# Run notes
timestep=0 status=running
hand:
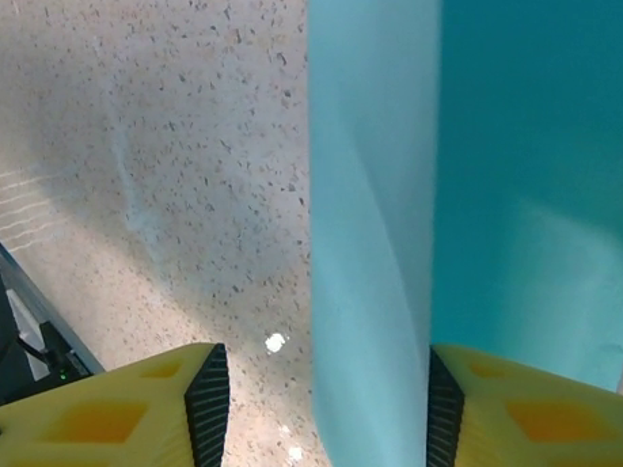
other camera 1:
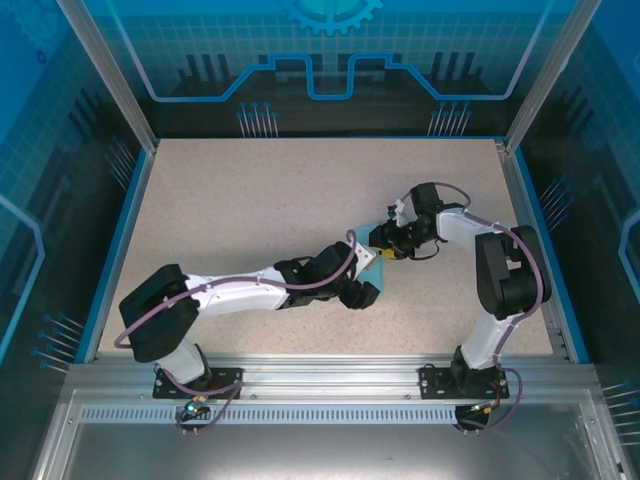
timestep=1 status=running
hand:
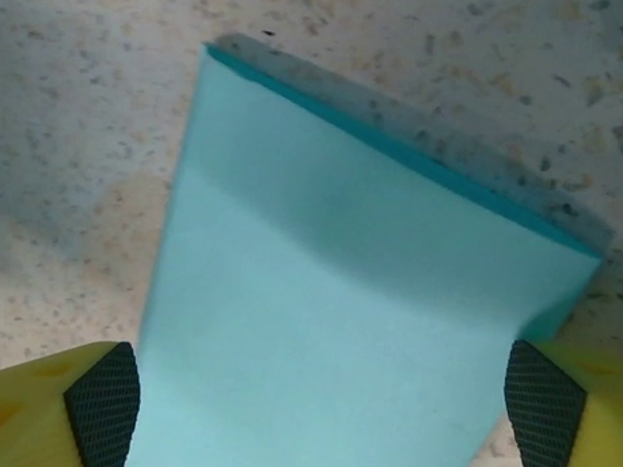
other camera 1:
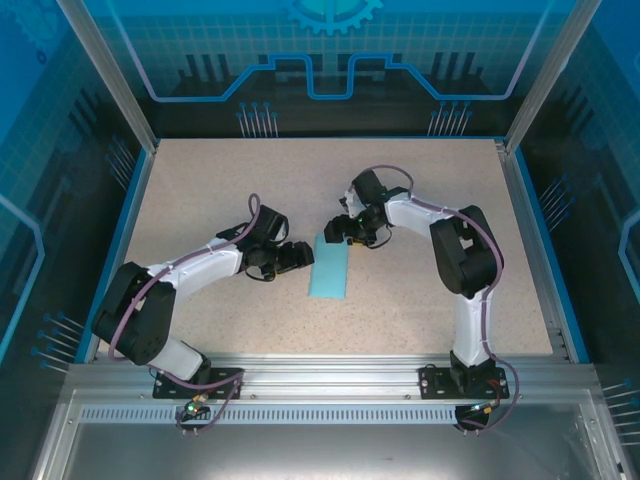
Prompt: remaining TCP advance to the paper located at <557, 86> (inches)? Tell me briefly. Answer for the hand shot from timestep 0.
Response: Estimated 1.0 inches.

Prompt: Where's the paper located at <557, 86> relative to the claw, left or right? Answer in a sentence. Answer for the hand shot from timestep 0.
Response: It's right for the paper located at <557, 86>.

